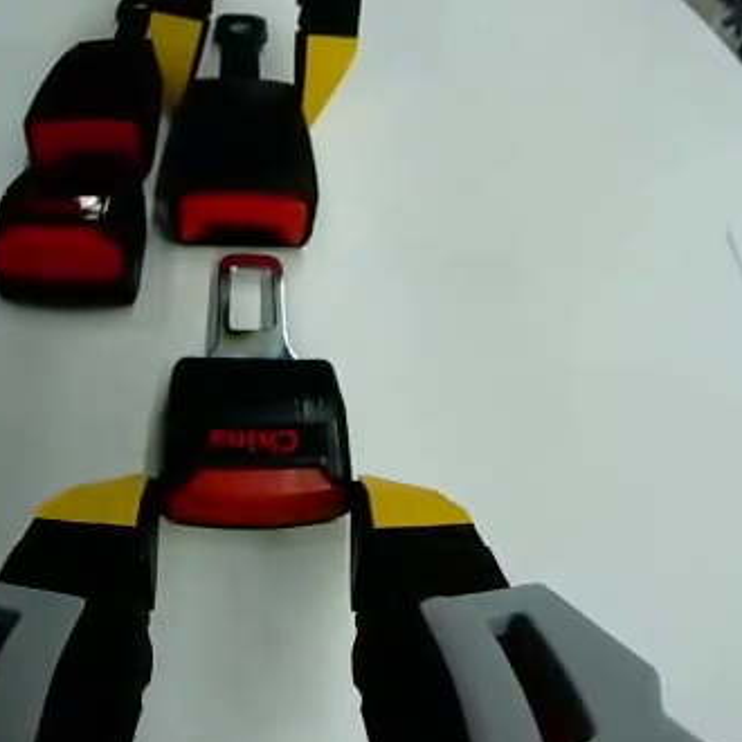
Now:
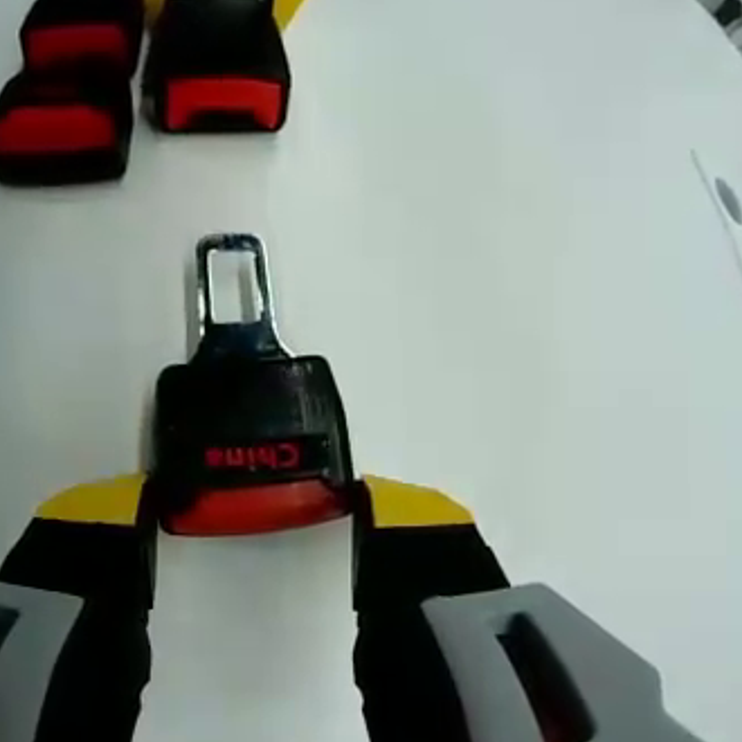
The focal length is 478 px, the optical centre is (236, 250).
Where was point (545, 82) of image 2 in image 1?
[590, 169]
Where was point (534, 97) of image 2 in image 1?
[578, 190]
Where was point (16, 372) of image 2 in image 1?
[20, 506]
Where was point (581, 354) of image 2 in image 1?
[606, 483]
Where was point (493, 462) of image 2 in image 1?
hidden
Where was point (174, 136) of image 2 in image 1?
[189, 247]
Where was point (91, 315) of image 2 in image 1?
[97, 456]
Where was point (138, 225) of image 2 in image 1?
[149, 358]
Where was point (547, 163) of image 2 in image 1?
[590, 269]
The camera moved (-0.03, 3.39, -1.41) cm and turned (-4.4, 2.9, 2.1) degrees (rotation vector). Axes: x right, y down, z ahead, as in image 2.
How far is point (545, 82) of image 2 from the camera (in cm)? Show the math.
Same point in image 1: (590, 169)
Lens distortion: too large to triangulate
Depth ≈ 24.1 cm
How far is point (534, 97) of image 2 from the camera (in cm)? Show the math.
Same point in image 1: (578, 190)
Lens distortion: too large to triangulate
Depth ≈ 23.0 cm
